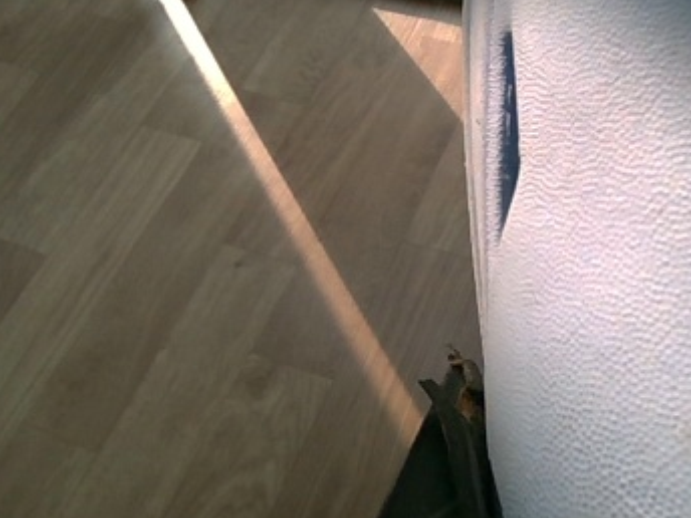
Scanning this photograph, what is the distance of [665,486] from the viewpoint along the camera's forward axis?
2.43 inches

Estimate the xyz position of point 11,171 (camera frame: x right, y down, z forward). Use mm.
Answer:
(-422, -112, 1052)

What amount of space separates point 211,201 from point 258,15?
320mm

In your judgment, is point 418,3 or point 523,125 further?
point 418,3

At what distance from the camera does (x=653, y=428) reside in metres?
0.063

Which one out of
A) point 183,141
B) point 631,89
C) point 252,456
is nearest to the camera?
point 631,89

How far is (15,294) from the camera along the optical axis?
0.952m

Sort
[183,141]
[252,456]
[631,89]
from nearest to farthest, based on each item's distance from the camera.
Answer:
1. [631,89]
2. [252,456]
3. [183,141]

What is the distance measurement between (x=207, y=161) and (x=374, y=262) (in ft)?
0.877

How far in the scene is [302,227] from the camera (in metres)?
0.907

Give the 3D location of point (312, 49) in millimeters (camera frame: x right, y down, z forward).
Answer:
(-43, -279, 1060)

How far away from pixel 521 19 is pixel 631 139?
0.023 m

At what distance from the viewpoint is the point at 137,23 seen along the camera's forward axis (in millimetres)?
1160

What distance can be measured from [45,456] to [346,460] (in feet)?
1.020

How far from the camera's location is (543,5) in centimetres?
7.9

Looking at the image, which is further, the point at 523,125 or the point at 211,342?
the point at 211,342

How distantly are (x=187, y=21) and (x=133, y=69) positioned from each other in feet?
0.347

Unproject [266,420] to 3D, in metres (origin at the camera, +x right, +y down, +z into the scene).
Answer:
(-0.075, 0.155, 0.796)

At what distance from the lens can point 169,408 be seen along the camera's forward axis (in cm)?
82.9

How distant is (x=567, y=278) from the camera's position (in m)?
0.070

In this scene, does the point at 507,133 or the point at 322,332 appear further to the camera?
the point at 322,332

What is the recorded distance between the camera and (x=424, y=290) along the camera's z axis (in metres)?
0.828

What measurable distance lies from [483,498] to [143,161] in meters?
0.991
